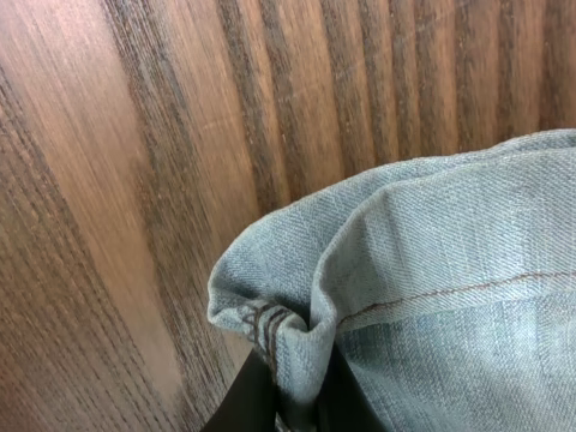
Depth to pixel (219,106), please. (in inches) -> Around 3.1 in.
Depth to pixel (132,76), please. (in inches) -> Around 3.1 in.
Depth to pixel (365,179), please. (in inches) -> Around 3.1 in.
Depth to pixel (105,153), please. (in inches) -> Around 3.3 in.
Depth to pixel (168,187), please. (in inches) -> Around 3.4 in.
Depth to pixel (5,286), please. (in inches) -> Around 4.0 in.
